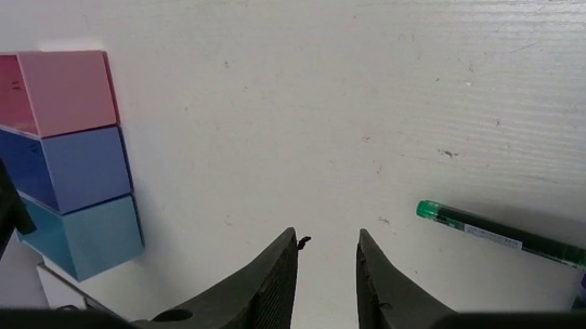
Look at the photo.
Input: How far in front of the tool tip does the green pen at pixel 581,259 sit along the tool axis, ignoring sideways offset? Reply in plain English.
Output: Only counting the approach direction, the green pen at pixel 581,259 is forward of the fingertip plane by 1.6 cm.
Input: I need to center on the green pen at pixel 581,259. Shift left or right? Reply in plain English.
Output: From the hand's current position, the green pen at pixel 581,259 is to the right.
